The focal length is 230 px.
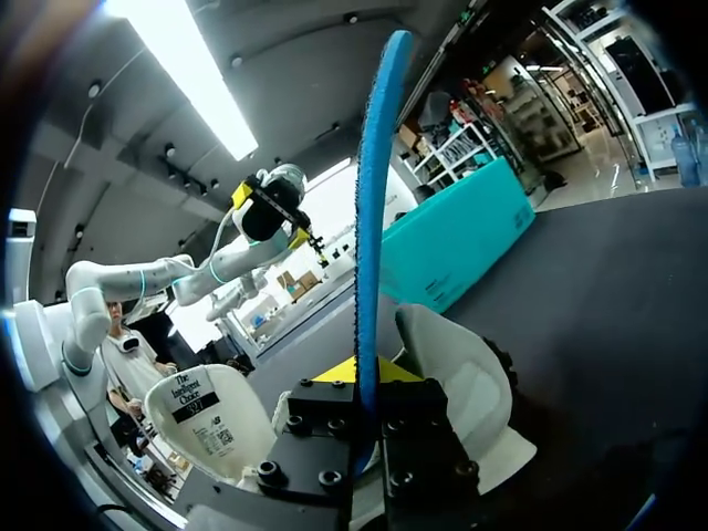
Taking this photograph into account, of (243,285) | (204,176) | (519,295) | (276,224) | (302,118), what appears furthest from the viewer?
(302,118)

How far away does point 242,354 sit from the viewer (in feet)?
6.71

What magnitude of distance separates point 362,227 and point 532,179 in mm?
3317

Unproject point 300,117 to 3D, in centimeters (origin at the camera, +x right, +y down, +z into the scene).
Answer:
(-123.2, -276.9, 336.4)

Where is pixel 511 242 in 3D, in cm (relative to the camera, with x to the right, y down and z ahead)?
(25.0, -5.2, 35.3)

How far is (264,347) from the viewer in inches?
47.48

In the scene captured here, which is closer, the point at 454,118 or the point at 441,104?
the point at 441,104

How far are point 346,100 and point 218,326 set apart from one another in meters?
4.39

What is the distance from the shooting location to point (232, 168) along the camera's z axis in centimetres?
337.1

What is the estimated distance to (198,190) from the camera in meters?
2.86

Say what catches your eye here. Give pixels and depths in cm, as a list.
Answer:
- tongue [211,420]: 10.2 cm

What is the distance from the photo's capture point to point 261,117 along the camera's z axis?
2.70 meters

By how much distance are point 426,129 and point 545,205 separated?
2.21 meters

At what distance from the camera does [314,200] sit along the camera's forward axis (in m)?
4.69

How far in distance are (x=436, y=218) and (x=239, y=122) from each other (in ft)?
7.18

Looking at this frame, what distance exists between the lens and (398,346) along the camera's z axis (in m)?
0.33

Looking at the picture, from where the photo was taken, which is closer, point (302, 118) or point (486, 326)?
point (486, 326)

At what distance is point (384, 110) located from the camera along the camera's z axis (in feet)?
0.20
